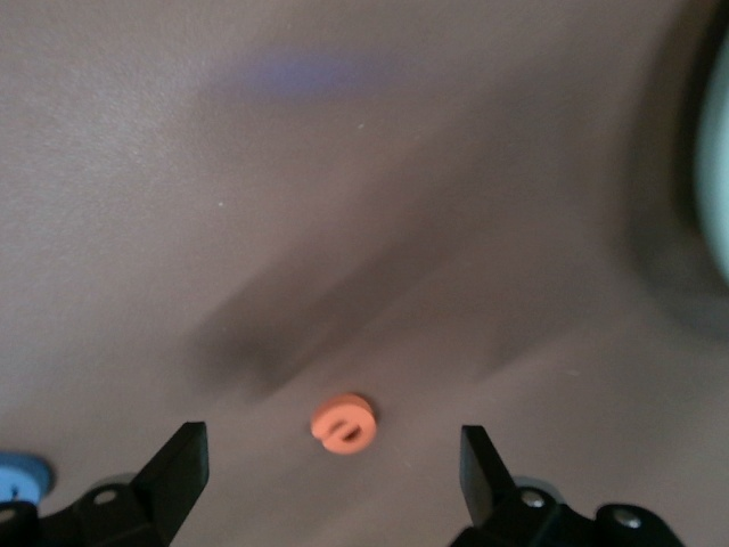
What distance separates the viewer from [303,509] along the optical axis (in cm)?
21.0

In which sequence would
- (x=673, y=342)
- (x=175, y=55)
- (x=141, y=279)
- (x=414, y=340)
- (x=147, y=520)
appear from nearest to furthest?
(x=147, y=520), (x=175, y=55), (x=141, y=279), (x=414, y=340), (x=673, y=342)

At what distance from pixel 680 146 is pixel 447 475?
17.7 centimetres

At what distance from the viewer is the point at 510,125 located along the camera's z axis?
159 mm

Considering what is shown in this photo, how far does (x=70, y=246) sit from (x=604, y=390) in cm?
23.5

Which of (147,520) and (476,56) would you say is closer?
(147,520)

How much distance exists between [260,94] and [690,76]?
15.6 cm

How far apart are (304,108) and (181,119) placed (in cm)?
4.0

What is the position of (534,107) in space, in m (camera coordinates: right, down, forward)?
(0.060, -0.060, 0.158)

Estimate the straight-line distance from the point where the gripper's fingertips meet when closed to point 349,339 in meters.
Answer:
0.038

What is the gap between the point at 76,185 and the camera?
14.5 centimetres

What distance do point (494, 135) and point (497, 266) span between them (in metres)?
0.051

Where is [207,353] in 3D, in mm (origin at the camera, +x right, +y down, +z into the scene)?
(-63, 31, 174)

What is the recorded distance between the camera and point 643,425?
0.224m

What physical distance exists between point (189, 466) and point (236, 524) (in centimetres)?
9.4

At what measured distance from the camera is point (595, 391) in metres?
0.210

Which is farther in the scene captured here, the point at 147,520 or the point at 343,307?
the point at 343,307

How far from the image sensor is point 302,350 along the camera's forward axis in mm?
179

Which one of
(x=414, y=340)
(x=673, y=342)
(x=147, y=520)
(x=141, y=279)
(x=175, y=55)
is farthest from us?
(x=673, y=342)

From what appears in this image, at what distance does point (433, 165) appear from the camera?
0.160 m

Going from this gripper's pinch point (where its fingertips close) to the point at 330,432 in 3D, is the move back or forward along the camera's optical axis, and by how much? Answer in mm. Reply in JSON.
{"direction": "forward", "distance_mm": 26}

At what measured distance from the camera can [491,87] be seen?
0.153 metres

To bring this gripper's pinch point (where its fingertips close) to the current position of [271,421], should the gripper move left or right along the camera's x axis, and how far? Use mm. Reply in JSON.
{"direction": "left", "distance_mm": 30}

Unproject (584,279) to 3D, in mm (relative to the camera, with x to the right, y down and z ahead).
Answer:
(93, 2, 186)

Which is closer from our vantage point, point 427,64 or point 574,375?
point 427,64

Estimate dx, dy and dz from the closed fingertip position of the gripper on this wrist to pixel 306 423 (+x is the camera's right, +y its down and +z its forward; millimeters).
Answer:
(-16, 5, 29)

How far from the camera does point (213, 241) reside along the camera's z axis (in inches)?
6.22
